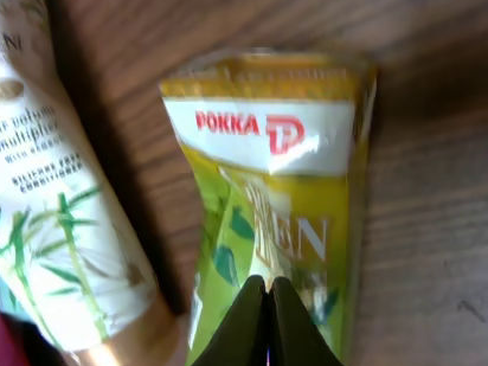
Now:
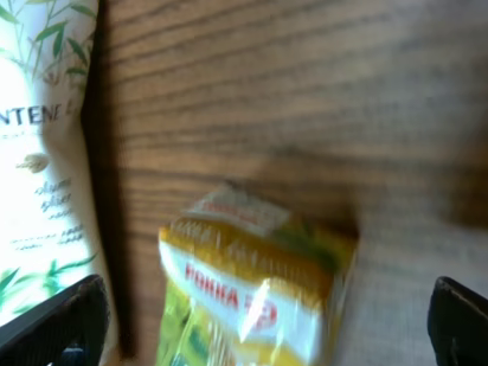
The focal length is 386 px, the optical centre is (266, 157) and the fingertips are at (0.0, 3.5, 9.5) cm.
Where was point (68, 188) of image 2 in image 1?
[52, 116]
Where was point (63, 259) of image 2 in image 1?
[70, 192]
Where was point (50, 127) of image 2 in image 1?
[17, 55]
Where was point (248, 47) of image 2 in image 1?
out of view
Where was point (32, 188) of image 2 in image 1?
[15, 117]
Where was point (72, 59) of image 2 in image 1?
out of view
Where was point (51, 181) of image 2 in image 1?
[32, 108]
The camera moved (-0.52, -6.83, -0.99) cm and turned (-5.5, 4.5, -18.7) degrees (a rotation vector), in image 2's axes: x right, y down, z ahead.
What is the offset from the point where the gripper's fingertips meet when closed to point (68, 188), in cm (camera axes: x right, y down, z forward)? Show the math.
In image 1: (52, 116)
Lens distortion: small
Without the rotation = (52, 116) rotated by (5.5, -4.5, 18.7) degrees = (38, -1)
Disparity in y = -1 - 188 = -189 px
Pixels from centre = -1 - 157 = -158 px
Depth = (focal length * move down - pixels from centre * move ahead) / disparity = (386 * (-6.83) - (-158) * (-0.99)) / (-189) = (-2636.38 - 156.42) / (-189) = -2792.8 / (-189) = 14.8 cm
Right of the camera = (x - centre x) * depth / focal length = (68 - 266) * 14.8 / 386 = -7.6 cm
Down from the camera = (y - centre y) * depth / focal length = (188 - 157) * 14.8 / 386 = 1.2 cm
From the fingertips = (right, down, depth) - fingertips = (-7.6, 1.2, 14.8) - (0.0, 3.5, 9.5) = (-7.6, -2.3, 5.3) cm
If I closed now, would that point be between the fingertips? no
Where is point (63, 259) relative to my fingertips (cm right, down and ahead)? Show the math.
In image 1: (70, 192)
Lens distortion: small
Without the rotation = (70, 192) rotated by (5.5, -4.5, 18.7) degrees = (35, 83)
Disparity in y = 83 - 259 = -176 px
Pixels from centre = 83 - 157 = -74 px
Depth = (focal length * move down - pixels from centre * move ahead) / disparity = (386 * (-6.83) - (-74) * (-0.99)) / (-176) = (-2636.38 - 73.26) / (-176) = -2709.64 / (-176) = 15.4 cm
Right of the camera ~ -8.2 cm
Down from the camera ~ 4.2 cm
From the fingertips = (right, down, depth) - fingertips = (-8.2, 4.2, 15.4) - (0.0, 3.5, 9.5) = (-8.2, 0.7, 5.9) cm
If I closed now, would that point be between the fingertips? no
